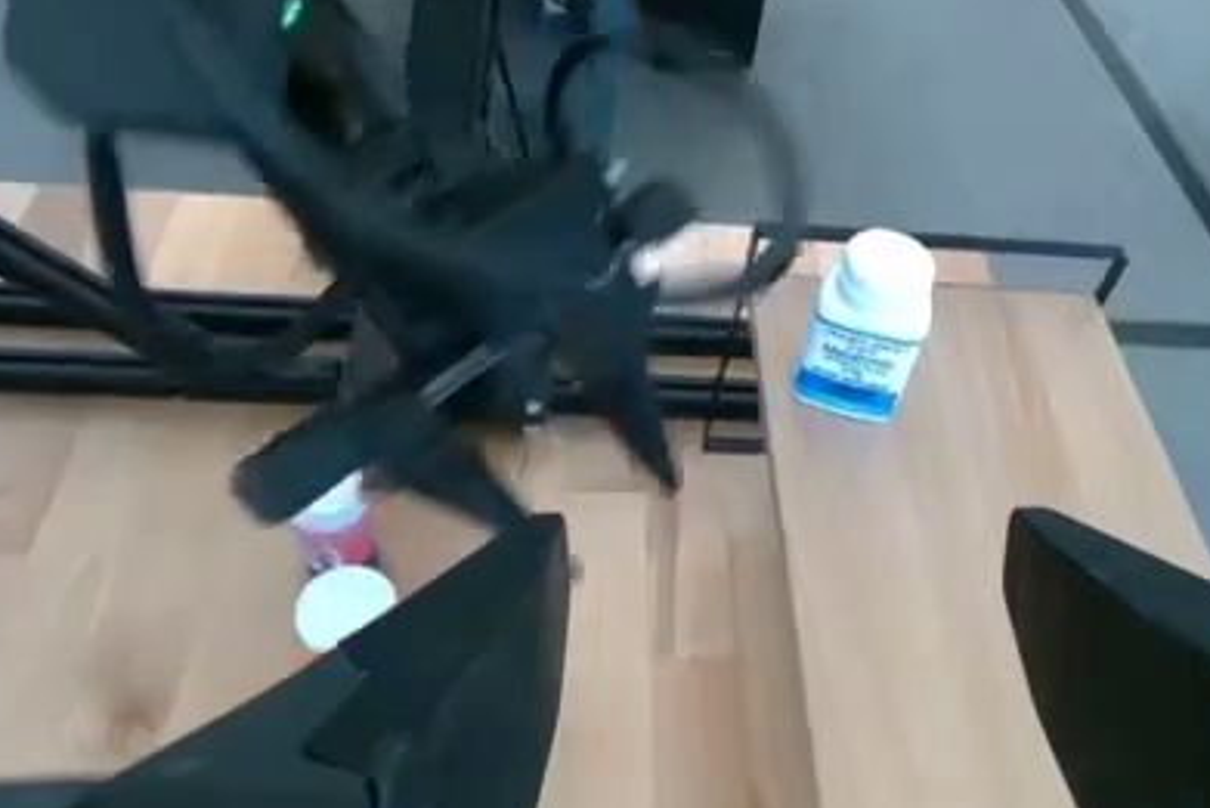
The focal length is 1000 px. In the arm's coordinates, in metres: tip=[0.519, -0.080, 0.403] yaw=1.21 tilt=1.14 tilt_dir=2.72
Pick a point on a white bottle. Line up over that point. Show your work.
White bottle: at (877, 295)
Going straight down, the gripper lands: below the picture
Error right in the picture ≈ 0.084 m
Error up in the picture ≈ 0.259 m
Picture right, in the arm's axes = (cos(yaw), sin(yaw)) = (cos(1.21), sin(1.21)) = (0.353, 0.936)
Picture up, in the arm's axes = (-sin(yaw), cos(yaw)) = (-0.936, 0.353)
Move = error right × picture right + error up × picture up = 0.084 × (0.353, 0.936) + 0.259 × (-0.936, 0.353) = (-0.213, 0.170) m
Target = tip + move = (0.519, -0.080) + (-0.213, 0.170) = (0.306, 0.090) m
Distance to move = √((-0.213)² + 0.170²) = 0.273 m
Lined up before the move (within 0.02 m)? 0.273 ≥ 0.02, so no
